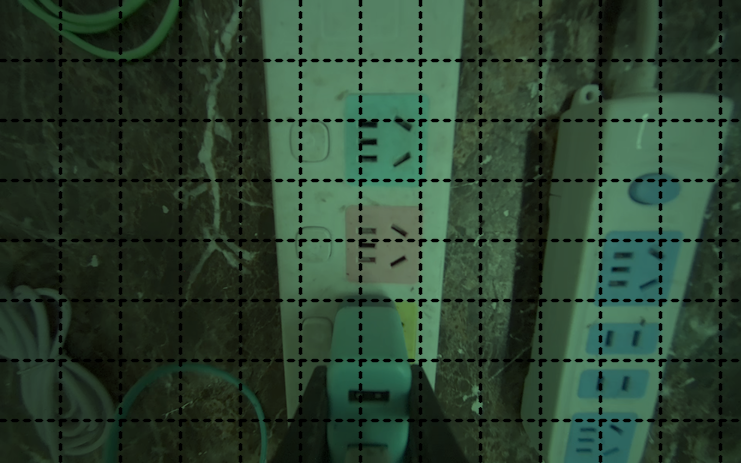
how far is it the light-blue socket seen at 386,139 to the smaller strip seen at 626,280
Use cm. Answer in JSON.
{"answer_cm": 12.5}
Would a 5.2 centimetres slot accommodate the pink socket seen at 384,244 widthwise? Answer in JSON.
{"answer": true}
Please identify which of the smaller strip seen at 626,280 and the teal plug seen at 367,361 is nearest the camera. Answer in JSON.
{"answer": "teal plug"}
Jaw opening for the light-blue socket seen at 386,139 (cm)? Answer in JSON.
{"answer_cm": 3.4}
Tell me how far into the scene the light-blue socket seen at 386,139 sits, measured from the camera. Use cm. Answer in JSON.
{"answer_cm": 10.7}
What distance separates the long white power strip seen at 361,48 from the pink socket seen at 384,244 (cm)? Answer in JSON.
{"answer_cm": 7.4}
